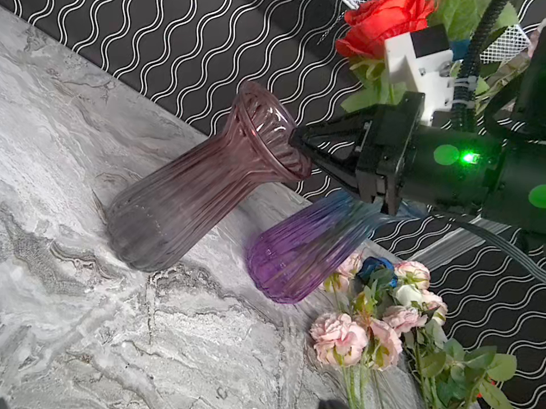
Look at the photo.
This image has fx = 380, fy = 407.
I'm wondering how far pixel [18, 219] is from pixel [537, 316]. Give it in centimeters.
97.3
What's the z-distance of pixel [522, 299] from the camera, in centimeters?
95.5
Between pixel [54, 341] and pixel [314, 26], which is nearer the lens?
pixel [54, 341]
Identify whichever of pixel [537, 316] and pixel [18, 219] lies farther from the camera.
pixel [537, 316]
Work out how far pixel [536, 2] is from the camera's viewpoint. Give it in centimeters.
76.5
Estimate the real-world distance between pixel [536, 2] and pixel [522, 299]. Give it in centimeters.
53.1
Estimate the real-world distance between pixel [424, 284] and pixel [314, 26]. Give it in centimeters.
52.8
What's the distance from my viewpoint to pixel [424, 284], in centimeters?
89.1
